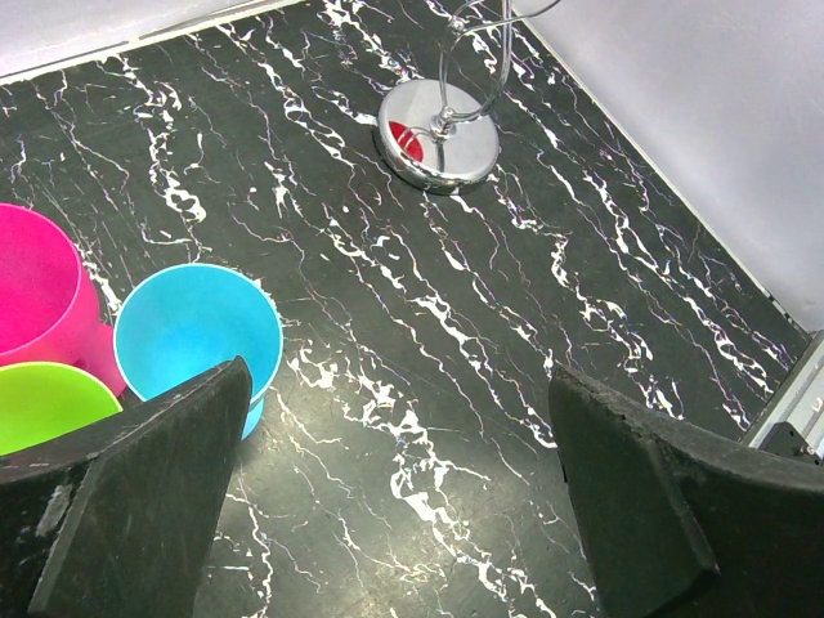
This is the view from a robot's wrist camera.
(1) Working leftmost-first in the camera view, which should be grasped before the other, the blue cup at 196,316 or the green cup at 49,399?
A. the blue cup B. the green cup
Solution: B
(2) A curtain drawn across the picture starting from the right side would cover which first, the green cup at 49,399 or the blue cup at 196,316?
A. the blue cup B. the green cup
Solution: A
